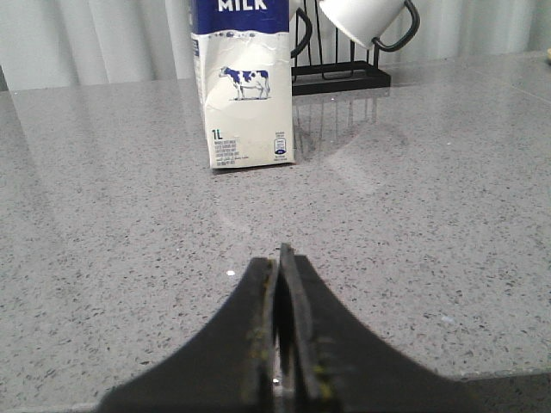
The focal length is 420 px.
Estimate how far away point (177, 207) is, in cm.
31.5
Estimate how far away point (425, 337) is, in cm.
18.9
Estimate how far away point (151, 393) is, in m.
0.058
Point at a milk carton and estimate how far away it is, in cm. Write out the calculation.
Position in the image: (239, 36)
Edge pixels: (197, 84), (290, 81)
Apparent span = √((290 − 197)² + (84 − 81)²) = 93 px
Actual span ≈ 7.3 cm
Depth = focal length × actual span ÷ apparent span = 420 × 7.3 ÷ 93 = 33.0 cm
